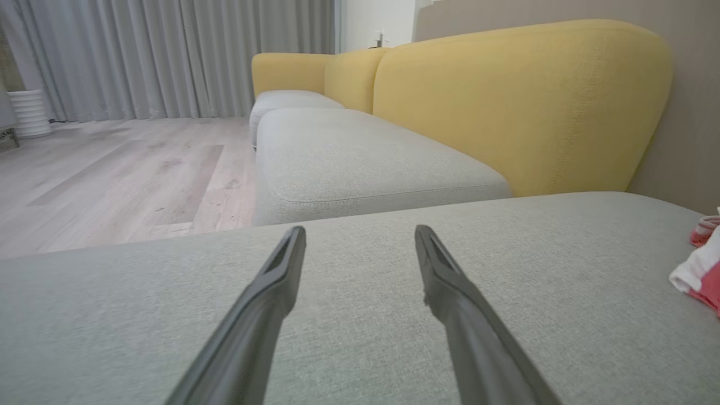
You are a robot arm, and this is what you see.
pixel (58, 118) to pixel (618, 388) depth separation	98 inches
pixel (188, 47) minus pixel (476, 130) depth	79 inches
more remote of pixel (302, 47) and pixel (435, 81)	pixel (302, 47)
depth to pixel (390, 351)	7 inches
